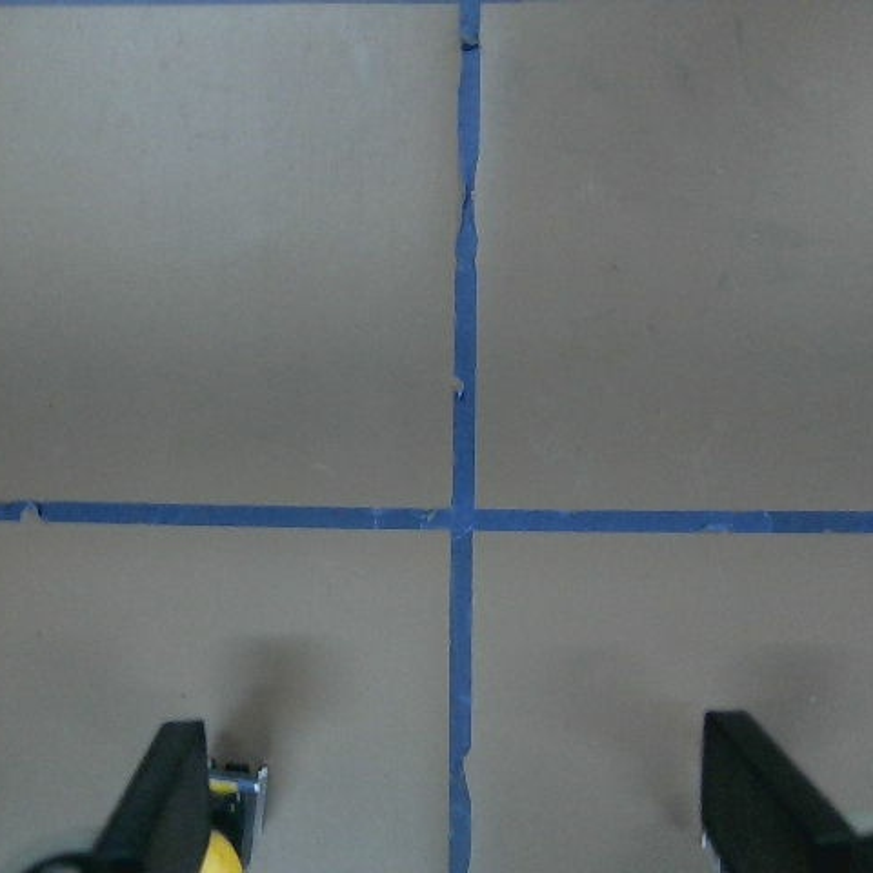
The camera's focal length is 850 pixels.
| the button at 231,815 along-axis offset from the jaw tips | 18.3 cm |
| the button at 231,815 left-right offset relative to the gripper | 7.8 cm left |
